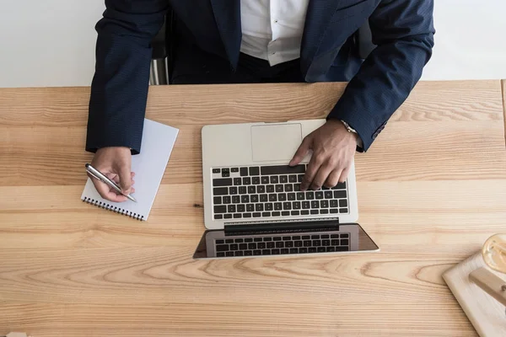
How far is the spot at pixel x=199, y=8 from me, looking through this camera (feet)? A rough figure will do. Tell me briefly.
The depth is 5 ft.
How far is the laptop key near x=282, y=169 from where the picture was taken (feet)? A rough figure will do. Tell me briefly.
It's about 5 ft away.
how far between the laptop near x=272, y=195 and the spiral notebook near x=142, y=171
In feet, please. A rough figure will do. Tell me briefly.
1 ft or so.
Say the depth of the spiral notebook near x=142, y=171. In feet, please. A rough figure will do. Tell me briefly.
5 ft, roughly.
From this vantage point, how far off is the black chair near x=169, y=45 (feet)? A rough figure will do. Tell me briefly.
Roughly 5 ft from the viewpoint.
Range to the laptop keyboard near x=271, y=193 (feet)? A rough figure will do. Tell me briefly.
5 ft from the camera.
